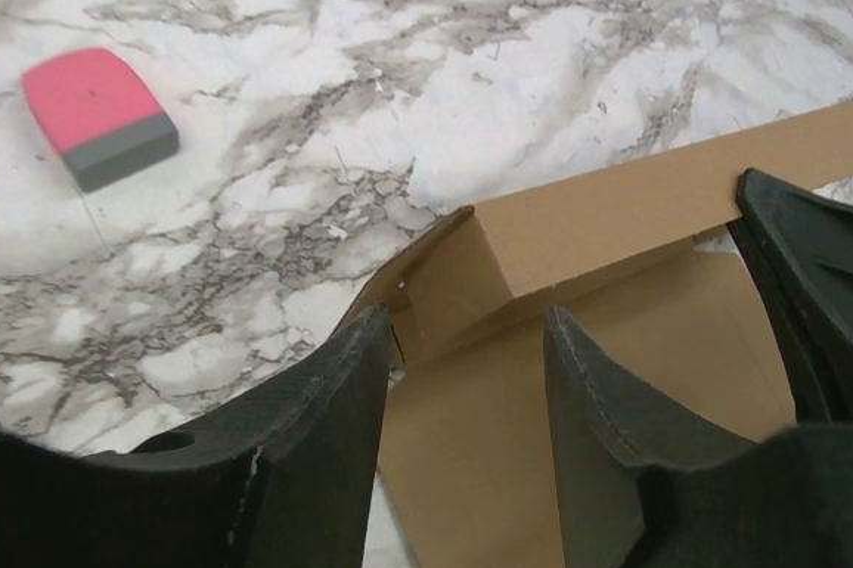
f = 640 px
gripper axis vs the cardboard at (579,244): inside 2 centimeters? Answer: no
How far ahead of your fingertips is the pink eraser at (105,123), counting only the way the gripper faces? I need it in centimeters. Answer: About 12.1 centimeters, forward only.
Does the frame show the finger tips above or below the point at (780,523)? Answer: In the frame, the finger tips are above the point at (780,523).
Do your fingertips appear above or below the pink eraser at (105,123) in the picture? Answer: The fingertips appear below the pink eraser at (105,123) in the picture.
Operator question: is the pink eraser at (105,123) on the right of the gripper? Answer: no
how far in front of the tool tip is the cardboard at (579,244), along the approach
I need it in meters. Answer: 0.038 meters in the pointing direction.
